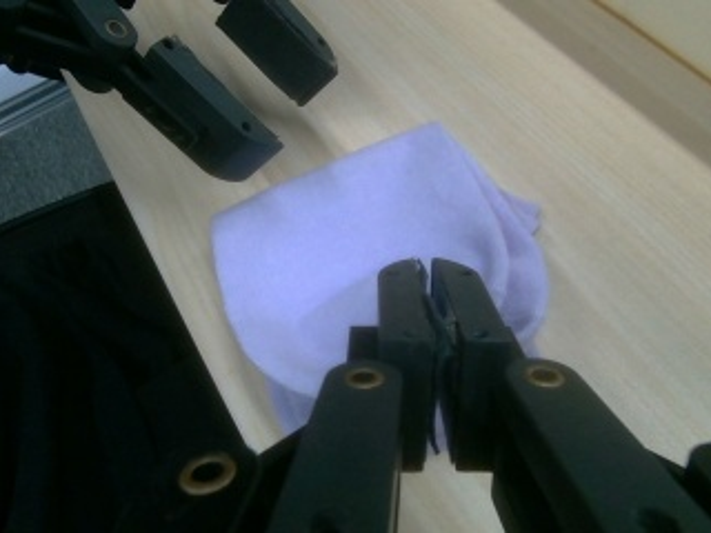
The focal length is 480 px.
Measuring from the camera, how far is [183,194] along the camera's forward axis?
0.183 metres

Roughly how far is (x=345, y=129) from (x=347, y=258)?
0.248 feet

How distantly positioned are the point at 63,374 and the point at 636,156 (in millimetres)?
279

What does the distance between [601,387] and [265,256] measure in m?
0.102

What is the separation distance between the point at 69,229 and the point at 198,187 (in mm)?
237

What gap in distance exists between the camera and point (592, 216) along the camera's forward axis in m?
0.158

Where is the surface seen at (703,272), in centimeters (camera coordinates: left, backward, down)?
(-10.9, -14.6, 0.2)

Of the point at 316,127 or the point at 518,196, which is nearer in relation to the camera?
the point at 518,196

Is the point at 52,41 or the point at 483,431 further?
the point at 52,41

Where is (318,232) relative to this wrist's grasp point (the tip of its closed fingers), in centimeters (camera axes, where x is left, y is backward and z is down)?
(2.5, -2.7, -1.8)

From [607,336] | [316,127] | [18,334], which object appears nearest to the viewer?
[607,336]

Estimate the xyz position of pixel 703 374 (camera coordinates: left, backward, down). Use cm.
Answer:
(-10.0, -13.3, 3.1)

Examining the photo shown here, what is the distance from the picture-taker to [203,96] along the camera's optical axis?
4.87 inches

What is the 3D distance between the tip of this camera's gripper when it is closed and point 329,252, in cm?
3.3

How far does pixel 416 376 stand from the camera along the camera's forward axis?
0.244 ft

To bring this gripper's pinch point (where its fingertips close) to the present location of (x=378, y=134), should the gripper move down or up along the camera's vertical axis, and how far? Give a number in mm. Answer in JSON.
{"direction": "up", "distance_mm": 59}

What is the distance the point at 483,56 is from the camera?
0.194m

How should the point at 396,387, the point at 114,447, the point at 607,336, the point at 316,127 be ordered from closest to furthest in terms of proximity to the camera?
the point at 396,387, the point at 607,336, the point at 316,127, the point at 114,447

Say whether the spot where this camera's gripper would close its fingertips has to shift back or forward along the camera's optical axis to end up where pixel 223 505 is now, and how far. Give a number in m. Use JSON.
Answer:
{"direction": "back", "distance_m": 0.060}

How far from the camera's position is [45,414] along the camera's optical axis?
23.4 cm

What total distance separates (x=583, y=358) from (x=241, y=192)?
0.421ft

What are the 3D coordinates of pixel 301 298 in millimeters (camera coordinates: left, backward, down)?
(14, -123, 8)

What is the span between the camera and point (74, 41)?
11.6cm

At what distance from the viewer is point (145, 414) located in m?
0.244

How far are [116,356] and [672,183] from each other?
0.877 ft

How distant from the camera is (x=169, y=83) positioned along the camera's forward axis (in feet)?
0.405

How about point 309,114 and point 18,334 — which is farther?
point 18,334
